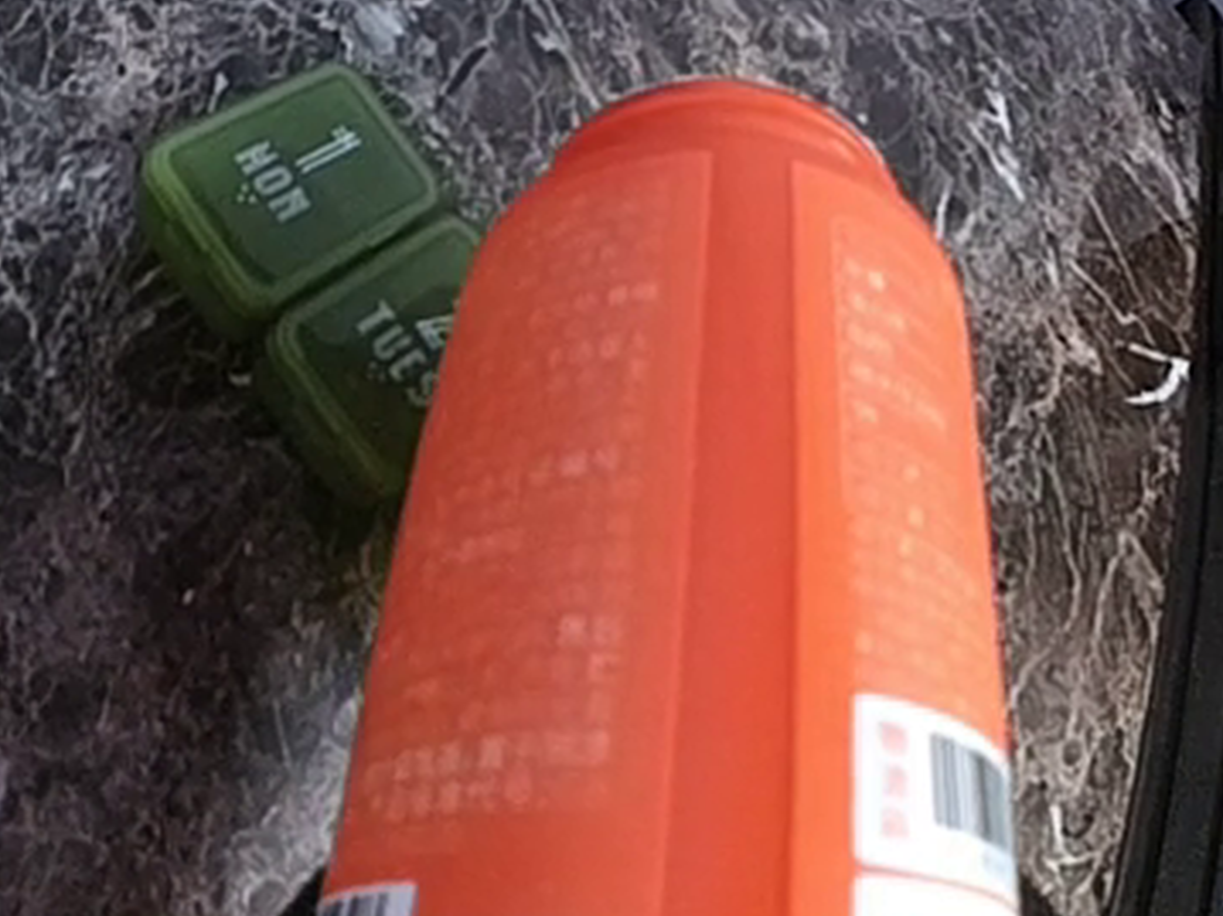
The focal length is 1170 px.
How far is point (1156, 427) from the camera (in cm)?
33.3
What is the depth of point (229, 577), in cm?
15.1
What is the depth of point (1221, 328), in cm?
38.8
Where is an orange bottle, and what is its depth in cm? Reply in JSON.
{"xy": [676, 832], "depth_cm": 5.9}
